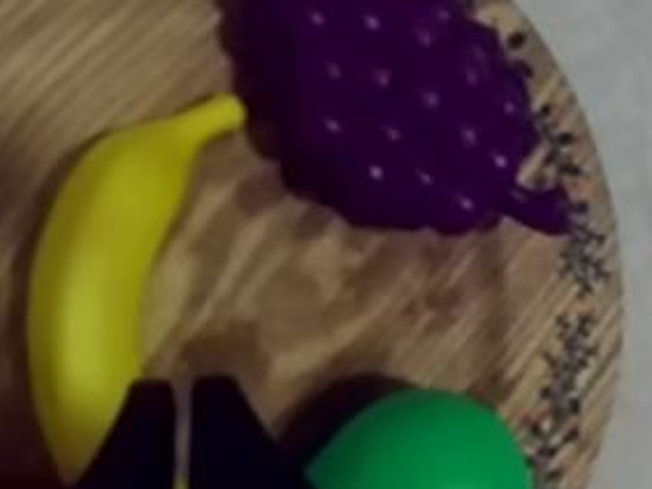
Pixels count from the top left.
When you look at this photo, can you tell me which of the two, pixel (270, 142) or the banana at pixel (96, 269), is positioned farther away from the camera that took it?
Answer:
pixel (270, 142)
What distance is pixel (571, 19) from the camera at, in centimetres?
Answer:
34.9
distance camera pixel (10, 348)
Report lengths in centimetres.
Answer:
27.3
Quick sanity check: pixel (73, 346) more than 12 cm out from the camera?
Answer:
yes
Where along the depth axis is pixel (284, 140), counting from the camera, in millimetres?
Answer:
284
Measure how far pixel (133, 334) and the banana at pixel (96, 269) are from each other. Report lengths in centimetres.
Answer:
2.3
